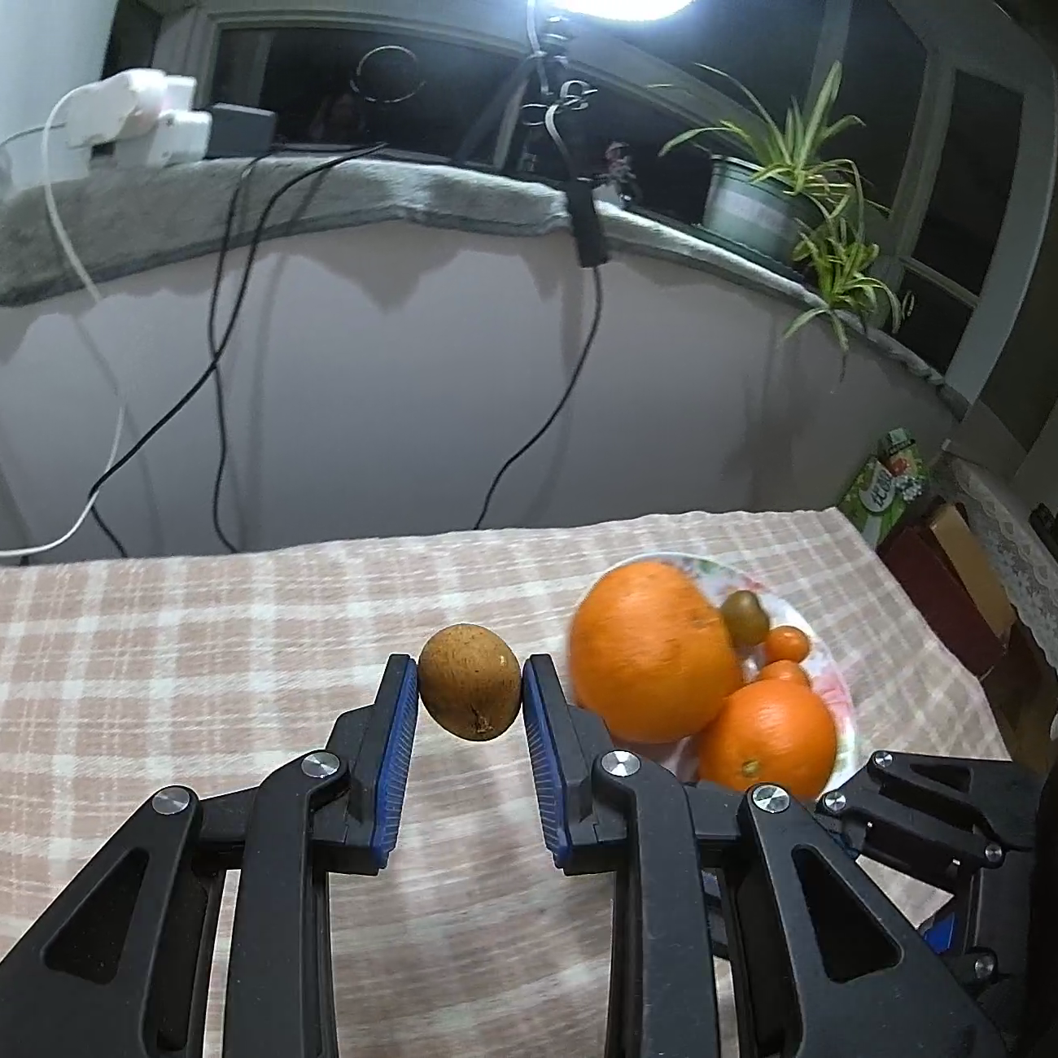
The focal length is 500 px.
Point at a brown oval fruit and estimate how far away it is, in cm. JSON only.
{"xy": [470, 680], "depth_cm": 11.3}
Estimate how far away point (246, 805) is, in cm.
7.1
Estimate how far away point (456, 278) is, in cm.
33.3
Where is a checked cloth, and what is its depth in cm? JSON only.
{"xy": [115, 652], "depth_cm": 19.0}
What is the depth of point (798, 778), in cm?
14.4
